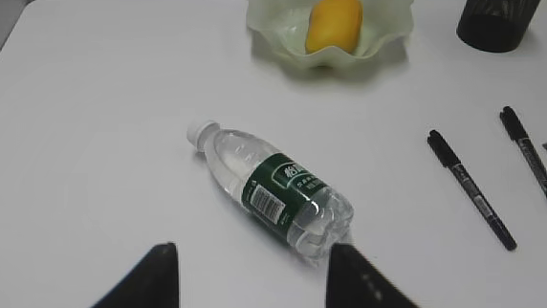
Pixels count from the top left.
For the bottle, the width is 6 cm.
From the camera's viewpoint, the closer of the bottle and the smooth yellow-orange mango is the bottle.
